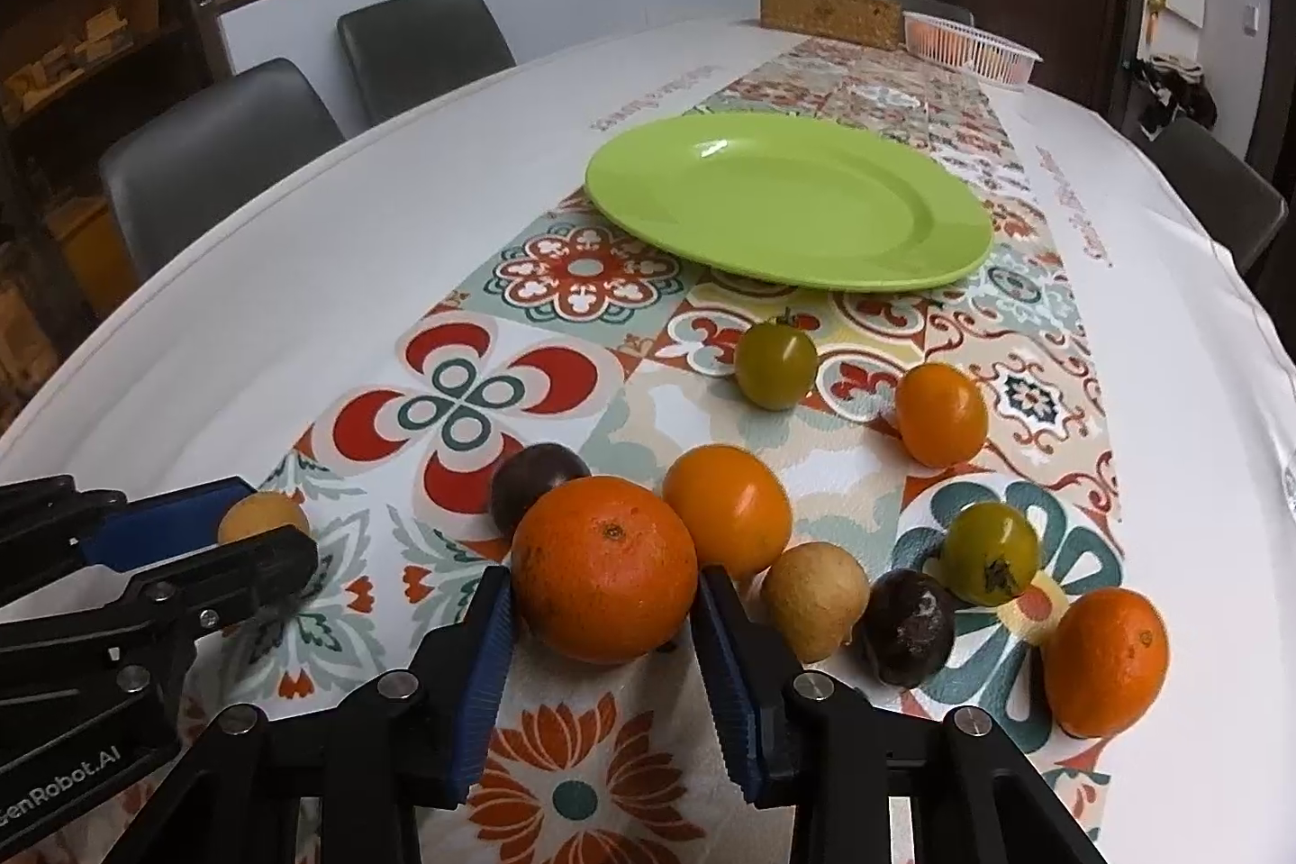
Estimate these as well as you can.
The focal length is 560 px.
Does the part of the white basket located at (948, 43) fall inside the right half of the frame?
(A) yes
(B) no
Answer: (A) yes
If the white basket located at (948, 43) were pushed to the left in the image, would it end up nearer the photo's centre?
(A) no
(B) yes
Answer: (B) yes
